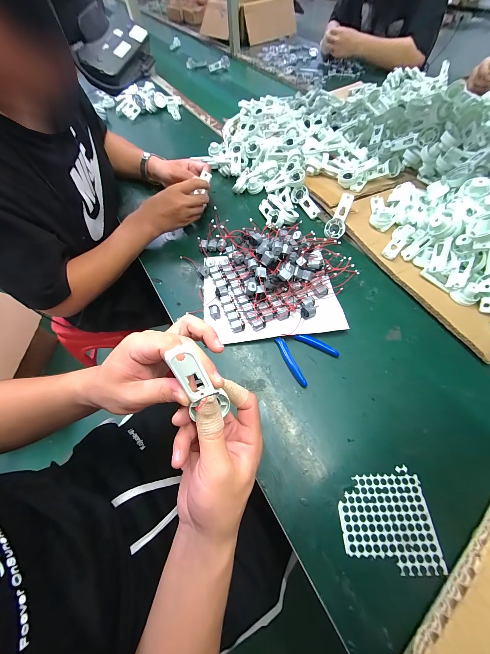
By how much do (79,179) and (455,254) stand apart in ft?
2.287

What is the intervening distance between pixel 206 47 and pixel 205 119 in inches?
34.81

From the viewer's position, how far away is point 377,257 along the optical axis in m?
0.467

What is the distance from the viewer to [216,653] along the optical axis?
0.672ft

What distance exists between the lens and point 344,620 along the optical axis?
248 mm

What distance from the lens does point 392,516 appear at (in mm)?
289

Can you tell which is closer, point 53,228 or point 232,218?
point 53,228

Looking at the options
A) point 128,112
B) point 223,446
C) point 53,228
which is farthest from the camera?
point 128,112

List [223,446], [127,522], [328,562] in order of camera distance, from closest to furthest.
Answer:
[223,446]
[328,562]
[127,522]

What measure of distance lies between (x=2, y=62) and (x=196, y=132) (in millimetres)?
581

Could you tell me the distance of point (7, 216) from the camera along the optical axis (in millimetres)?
359

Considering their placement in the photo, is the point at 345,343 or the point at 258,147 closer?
the point at 345,343

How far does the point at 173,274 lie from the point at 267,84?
1.095 metres

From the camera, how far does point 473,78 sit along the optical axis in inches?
26.71

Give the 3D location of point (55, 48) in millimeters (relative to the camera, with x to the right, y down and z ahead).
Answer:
(-229, -337, 293)

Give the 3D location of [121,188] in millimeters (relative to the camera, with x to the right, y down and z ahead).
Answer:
(-332, -372, 648)

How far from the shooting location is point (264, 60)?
110.3 cm

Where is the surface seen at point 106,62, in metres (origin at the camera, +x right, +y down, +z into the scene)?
(-0.167, -0.319, 0.291)

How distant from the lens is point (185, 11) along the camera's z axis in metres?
1.472

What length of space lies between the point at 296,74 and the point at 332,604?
1517mm

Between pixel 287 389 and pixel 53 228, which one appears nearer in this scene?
pixel 287 389

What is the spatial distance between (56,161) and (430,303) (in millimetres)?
696

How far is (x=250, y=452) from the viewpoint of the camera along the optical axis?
23.8 centimetres
